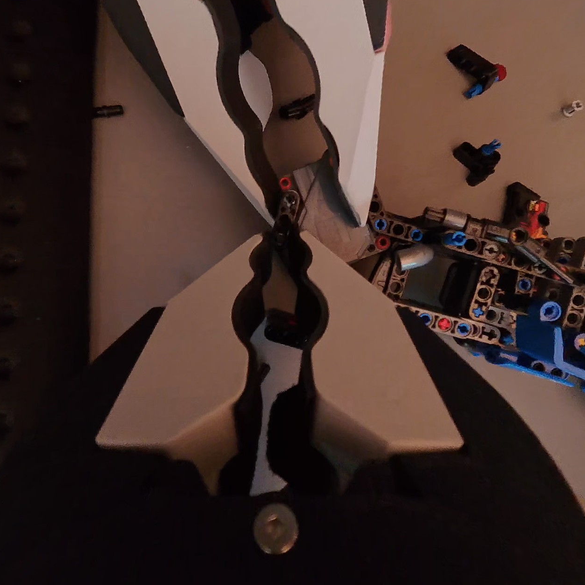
Determine whether the surface at (365, 386) is located at a distance greater than 39mm from the camera. Answer: Yes.
depth check: the surface at (519, 171) beyond the surface at (278, 445)? Answer: Yes.
how far away is the surface at (302, 475) from the camera in this shot
Reply in plain English. Answer: Estimated at 182mm.
Estimate how far from the lens the surface at (202, 236) is. Reply in plain English. Answer: I'd estimate 189mm.
